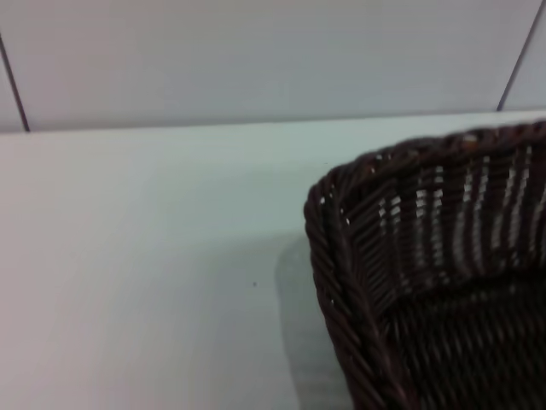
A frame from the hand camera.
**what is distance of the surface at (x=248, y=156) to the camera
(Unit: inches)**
18.9

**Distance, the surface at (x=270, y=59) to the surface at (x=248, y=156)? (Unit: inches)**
3.7

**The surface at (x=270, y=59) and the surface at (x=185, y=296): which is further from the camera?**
surface at (x=270, y=59)

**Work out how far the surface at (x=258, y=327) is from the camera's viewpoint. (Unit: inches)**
14.0

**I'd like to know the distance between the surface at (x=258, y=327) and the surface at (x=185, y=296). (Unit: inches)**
2.3

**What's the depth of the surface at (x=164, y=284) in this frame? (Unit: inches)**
14.8

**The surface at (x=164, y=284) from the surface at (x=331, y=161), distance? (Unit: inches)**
8.0

